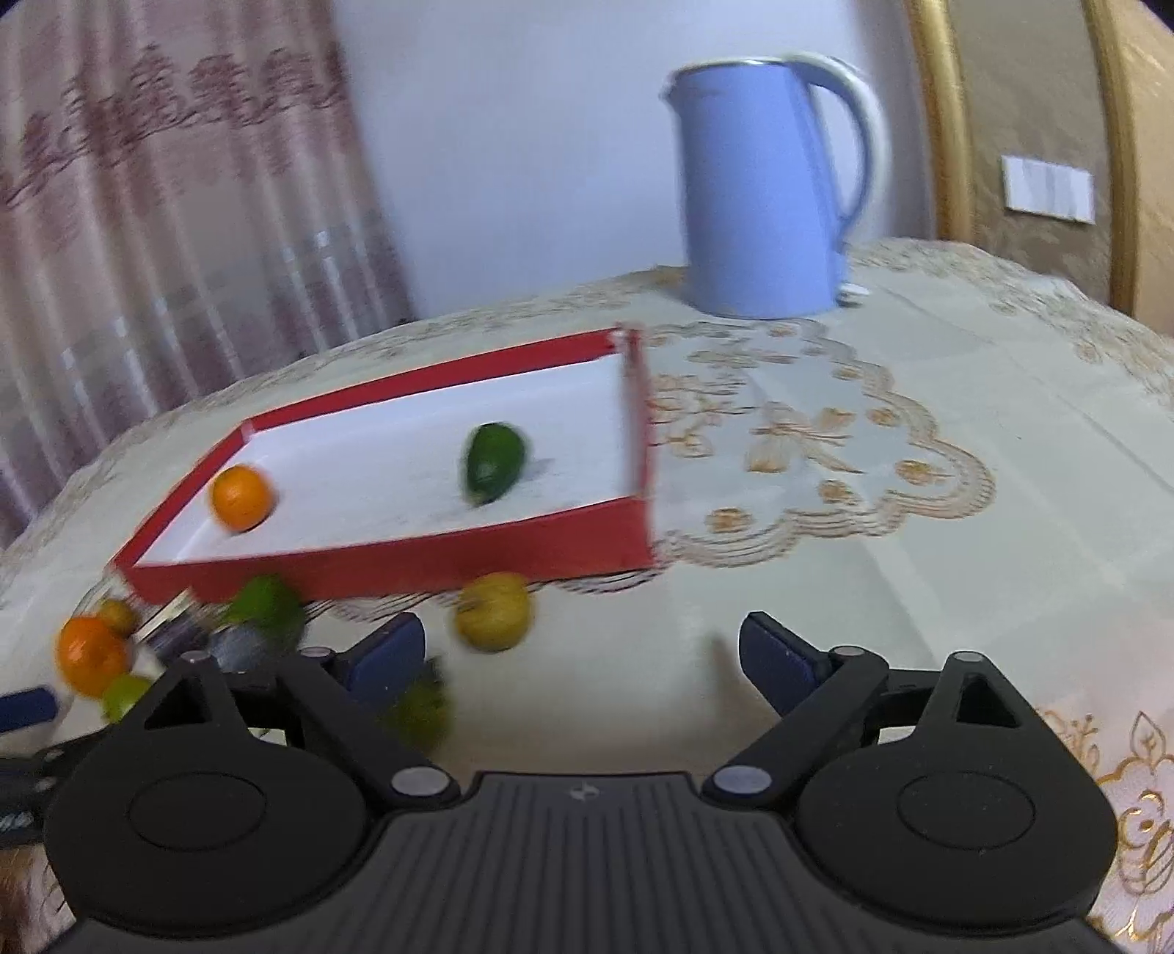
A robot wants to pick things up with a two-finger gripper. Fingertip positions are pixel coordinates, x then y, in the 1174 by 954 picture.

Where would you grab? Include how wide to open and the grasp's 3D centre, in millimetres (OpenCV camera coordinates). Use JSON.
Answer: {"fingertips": [[447, 496], [554, 461]], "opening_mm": 57, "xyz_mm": [-41, -5, 274]}

